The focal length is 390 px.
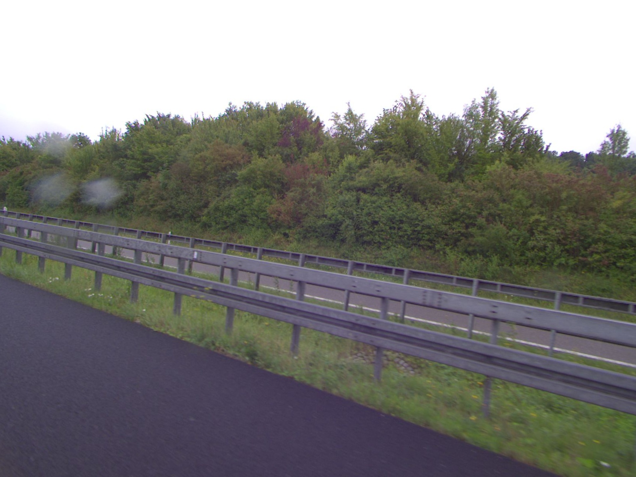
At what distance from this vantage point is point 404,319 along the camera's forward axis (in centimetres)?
805

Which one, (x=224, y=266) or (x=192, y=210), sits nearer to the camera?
(x=224, y=266)

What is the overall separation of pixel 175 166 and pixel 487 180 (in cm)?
2529

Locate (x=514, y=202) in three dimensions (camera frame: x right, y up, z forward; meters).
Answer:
(9.83, 1.70, 19.12)

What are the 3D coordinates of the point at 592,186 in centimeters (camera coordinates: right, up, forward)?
(1410, 259, 1954)

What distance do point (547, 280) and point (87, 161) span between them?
161ft

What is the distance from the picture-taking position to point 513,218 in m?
19.2

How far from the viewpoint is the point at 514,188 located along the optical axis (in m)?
19.3

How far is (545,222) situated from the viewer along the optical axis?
749 inches

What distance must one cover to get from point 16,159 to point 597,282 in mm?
76083

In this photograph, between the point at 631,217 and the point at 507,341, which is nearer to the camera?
the point at 507,341

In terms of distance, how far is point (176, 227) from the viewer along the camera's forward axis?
33045mm

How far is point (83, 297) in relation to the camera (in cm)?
740

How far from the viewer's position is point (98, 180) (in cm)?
4185

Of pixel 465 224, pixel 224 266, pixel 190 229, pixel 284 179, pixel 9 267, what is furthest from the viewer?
pixel 190 229

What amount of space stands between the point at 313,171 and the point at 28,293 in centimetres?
2214

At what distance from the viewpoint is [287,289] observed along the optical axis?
1151 centimetres

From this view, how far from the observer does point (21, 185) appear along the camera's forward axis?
174ft

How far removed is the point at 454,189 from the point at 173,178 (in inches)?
908

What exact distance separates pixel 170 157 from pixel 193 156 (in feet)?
25.8

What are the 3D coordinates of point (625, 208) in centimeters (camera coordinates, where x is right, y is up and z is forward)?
(1488, 142, 1831)

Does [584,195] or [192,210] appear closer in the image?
[584,195]

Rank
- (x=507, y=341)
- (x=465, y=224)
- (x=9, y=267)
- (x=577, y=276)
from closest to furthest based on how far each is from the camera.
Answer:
(x=507, y=341) → (x=9, y=267) → (x=577, y=276) → (x=465, y=224)
